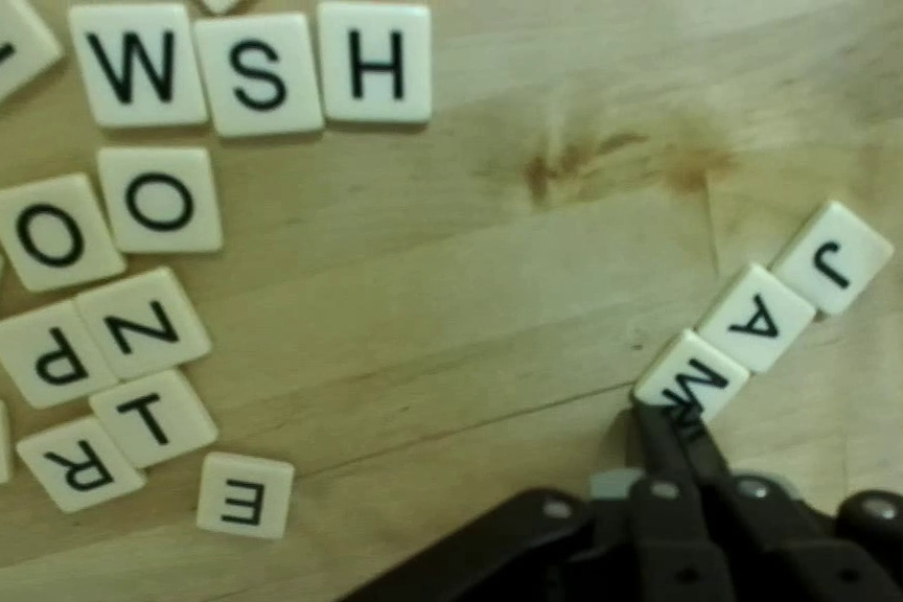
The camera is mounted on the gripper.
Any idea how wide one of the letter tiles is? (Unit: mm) 19 mm
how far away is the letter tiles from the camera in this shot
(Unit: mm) 140 mm
